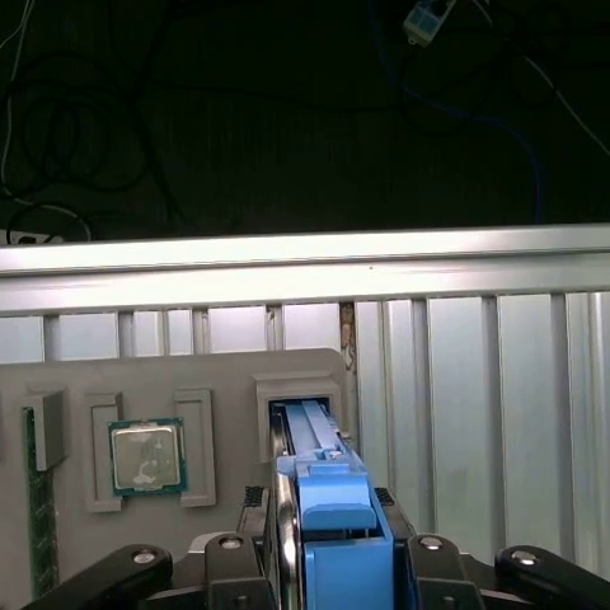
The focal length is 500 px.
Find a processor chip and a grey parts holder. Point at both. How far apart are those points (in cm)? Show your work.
Processor chip: at (146, 447), depth ≈ 25.0 cm
Grey parts holder: at (214, 393), depth ≈ 26.3 cm
Difference in the image plane ≈ 4.1 cm
Depth difference = 26.3 − 25.0 = 1.3 cm
Total distance = √(difference in the image plane² + depth difference²) = √(4.1² + 1.3²) = 4.3 cm
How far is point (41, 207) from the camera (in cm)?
108.9
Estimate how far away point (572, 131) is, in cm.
113.8
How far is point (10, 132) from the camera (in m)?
1.089
